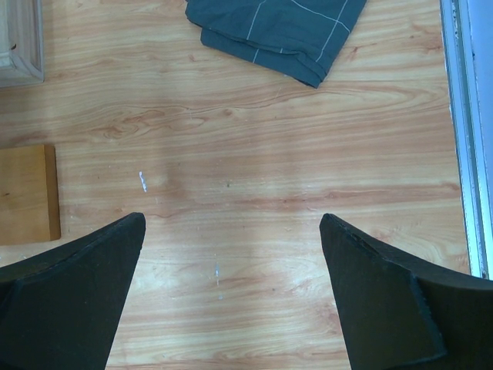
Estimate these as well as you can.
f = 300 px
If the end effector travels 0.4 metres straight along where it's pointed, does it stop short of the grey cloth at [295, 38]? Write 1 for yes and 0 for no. 0
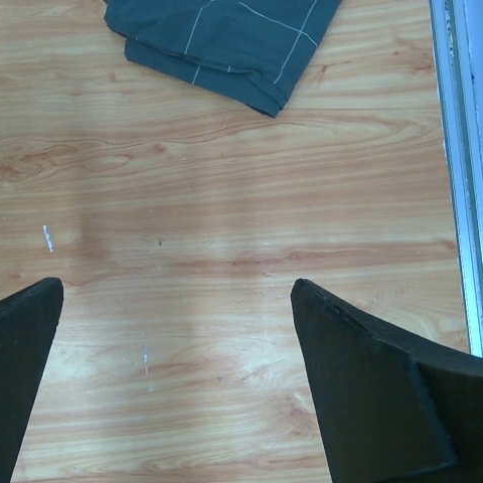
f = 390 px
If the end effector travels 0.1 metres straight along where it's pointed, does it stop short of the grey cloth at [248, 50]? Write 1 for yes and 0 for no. 1
